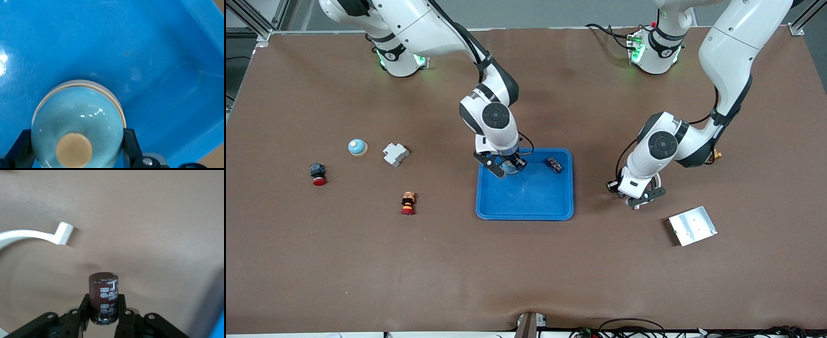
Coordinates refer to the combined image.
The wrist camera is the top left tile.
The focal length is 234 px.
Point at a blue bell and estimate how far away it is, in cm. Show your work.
Position in the image: (77, 132)
Endpoints: (31, 122), (121, 141)
Span in the image = √((121 − 31)² + (141 − 122)²) = 92 px
True span ≈ 5.6 cm
Distance = focal length × true span ÷ span in the image = 234 × 5.6 ÷ 92 = 14.2 cm
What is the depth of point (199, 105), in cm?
16.1
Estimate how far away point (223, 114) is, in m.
0.147
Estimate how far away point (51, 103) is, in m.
0.140
